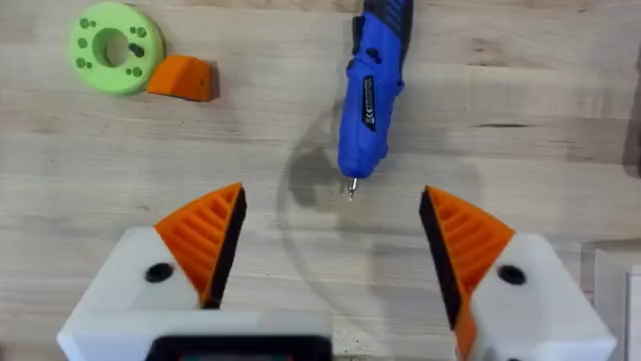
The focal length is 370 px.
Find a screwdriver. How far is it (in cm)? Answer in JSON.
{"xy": [382, 28], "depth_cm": 33.1}
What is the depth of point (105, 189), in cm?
40.0
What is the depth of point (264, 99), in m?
0.38
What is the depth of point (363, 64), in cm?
33.5
